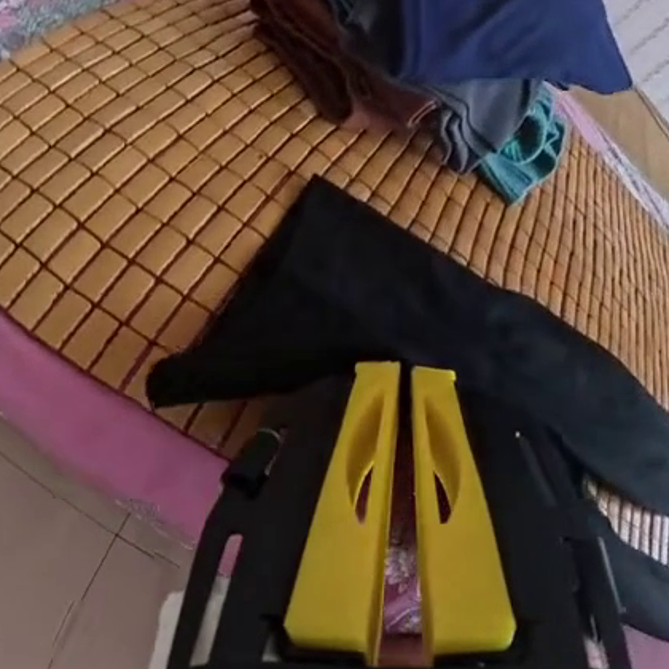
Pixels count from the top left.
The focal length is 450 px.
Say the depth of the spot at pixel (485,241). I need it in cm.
66.5 cm from the camera.

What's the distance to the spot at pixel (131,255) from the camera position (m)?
0.422 m from the camera.

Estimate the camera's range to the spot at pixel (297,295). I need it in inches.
I'd estimate 18.3 in.

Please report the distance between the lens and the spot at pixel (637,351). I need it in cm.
The depth is 77.1 cm.

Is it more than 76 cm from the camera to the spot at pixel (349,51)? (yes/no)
No.

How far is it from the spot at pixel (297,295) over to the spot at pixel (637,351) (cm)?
72.3 cm

